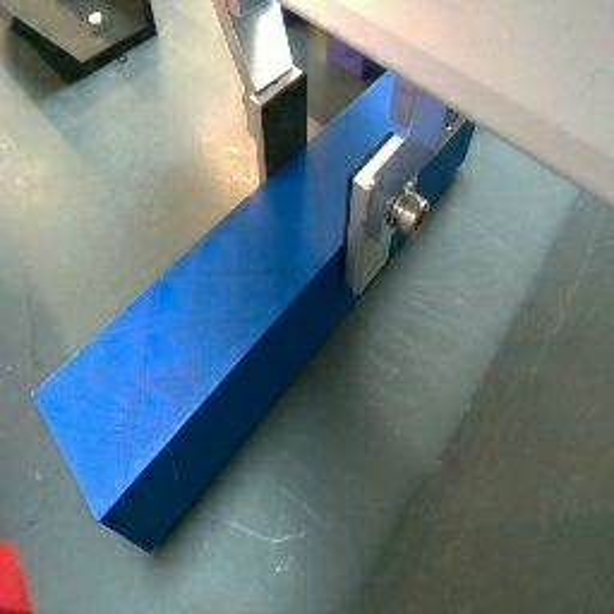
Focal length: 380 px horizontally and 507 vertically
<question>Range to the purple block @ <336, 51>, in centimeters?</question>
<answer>24.8 cm</answer>
